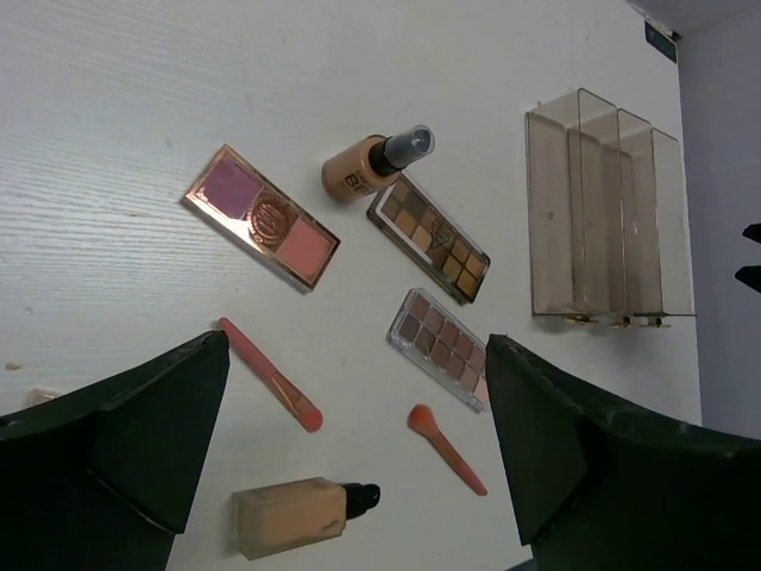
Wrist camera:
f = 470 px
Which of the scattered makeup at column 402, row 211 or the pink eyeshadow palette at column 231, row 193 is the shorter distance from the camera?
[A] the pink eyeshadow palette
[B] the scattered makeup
A
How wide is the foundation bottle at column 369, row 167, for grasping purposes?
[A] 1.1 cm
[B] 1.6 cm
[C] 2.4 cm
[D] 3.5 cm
D
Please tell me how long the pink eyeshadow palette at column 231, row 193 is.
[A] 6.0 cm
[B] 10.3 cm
B
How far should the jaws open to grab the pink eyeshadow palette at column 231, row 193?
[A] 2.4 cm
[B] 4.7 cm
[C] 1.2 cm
B
